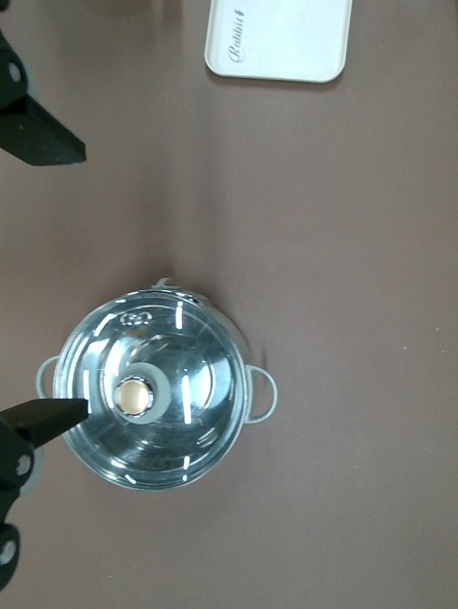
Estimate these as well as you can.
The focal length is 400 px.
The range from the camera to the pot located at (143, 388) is 43 cm.
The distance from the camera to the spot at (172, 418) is 55 cm.
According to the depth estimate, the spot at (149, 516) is 60 cm from the camera.
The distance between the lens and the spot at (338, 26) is 62 cm.
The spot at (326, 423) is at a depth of 59 cm.
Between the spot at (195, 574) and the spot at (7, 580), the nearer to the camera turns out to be the spot at (7, 580).
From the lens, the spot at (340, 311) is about 60 cm away.
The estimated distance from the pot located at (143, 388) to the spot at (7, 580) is 34 cm.
